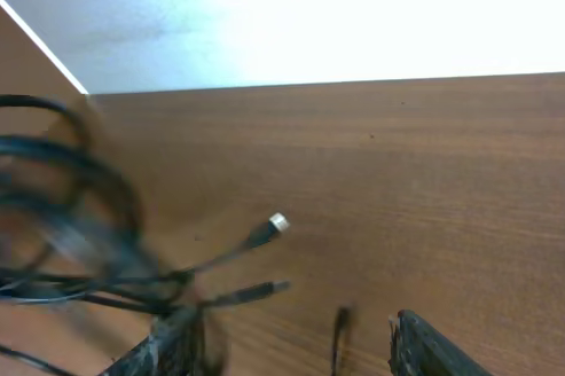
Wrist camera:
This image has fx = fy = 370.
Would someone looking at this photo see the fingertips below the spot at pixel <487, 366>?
No.
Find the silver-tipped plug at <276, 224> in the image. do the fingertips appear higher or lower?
The fingertips are lower in the image.
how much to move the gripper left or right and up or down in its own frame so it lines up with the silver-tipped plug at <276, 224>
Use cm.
In the tool frame, pointing the fingers straight at the silver-tipped plug at <276, 224> calls for a shift of 3.1 cm to the left and 14.8 cm down.
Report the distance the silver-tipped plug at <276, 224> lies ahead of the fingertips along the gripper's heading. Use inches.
12.3 in in the pointing direction.
